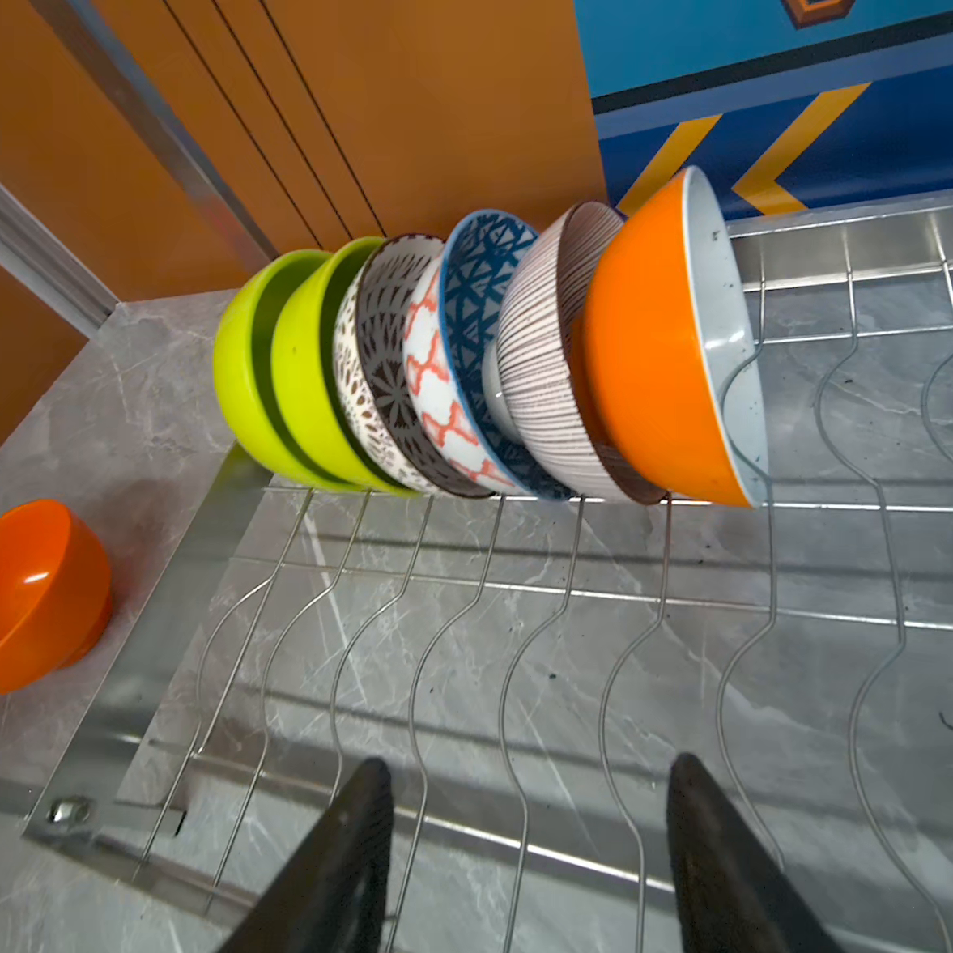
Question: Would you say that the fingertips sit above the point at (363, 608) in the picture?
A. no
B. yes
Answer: A.

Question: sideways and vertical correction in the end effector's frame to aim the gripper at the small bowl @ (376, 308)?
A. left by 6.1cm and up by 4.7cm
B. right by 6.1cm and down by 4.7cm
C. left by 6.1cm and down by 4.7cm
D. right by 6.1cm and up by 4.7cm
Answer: A.

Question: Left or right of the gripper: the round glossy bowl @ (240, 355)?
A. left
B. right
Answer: A.

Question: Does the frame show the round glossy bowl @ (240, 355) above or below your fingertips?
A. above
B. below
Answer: A.

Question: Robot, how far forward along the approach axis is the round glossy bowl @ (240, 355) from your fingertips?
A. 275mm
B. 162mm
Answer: B.

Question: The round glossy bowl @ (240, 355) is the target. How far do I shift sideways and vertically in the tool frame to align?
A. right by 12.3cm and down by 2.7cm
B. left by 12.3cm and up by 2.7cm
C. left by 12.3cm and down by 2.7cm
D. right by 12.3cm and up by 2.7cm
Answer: B.

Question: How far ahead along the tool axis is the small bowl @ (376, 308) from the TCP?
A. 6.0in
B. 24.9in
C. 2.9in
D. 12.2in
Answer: A.

